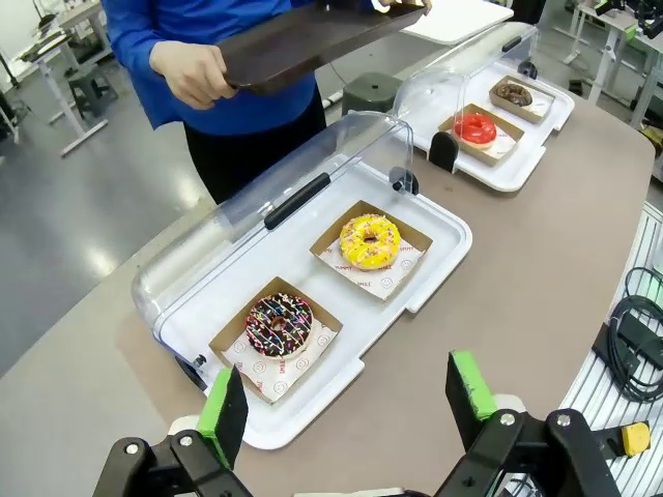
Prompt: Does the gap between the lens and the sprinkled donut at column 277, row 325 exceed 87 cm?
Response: no

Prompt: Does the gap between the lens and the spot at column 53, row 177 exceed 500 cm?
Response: no

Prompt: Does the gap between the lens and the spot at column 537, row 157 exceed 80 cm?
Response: no

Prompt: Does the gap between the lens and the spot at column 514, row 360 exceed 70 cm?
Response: no

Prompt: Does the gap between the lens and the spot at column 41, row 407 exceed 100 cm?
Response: yes

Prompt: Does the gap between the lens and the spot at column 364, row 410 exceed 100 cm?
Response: no

